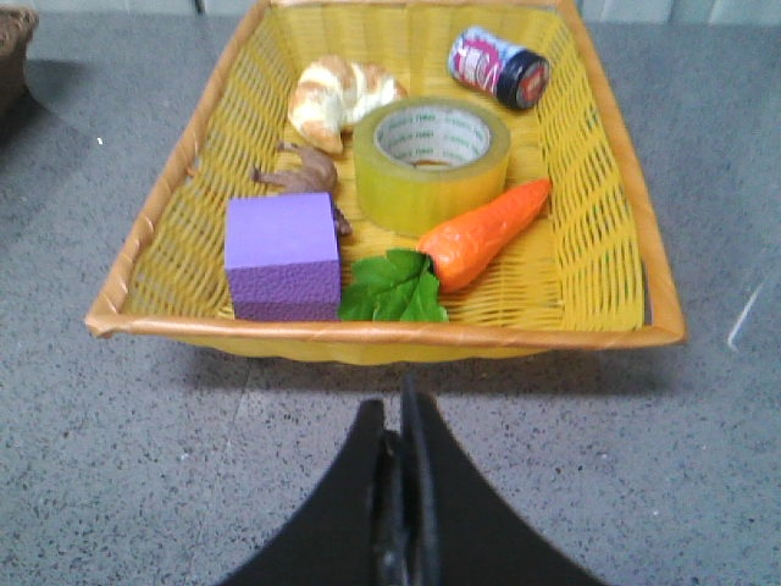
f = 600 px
<question>If the image were displayed upside down on a monitor, which of the tape or the purple block at column 283, row 271 would a viewer see further up the screen?
Options: the tape | the purple block</question>
<answer>the purple block</answer>
<question>Shifting my gaze from the tape to the purple block at column 283, row 271 in this shot, do my eyes move right or left?
Options: left | right</question>
<answer>left</answer>
<question>Along the camera's left-right direction, which way would the purple block at column 283, row 271 have to move to get closer to the tape: left or right?
Options: right | left</question>
<answer>right</answer>
<question>Measuring distance in pixels from the image's bottom edge, which of the tape or the orange carrot is farther?
Options: the tape | the orange carrot</question>
<answer>the tape</answer>
<question>Tapping the yellow basket at column 583, row 281 on its right edge sends it which way, toward the centre or away from the centre of the image?
Options: away from the centre | toward the centre</question>
<answer>toward the centre</answer>
<question>If depth keying removed only the more distant of the purple block at column 283, row 271 and the tape, would the tape stay in the picture?
Options: yes | no</question>
<answer>no</answer>
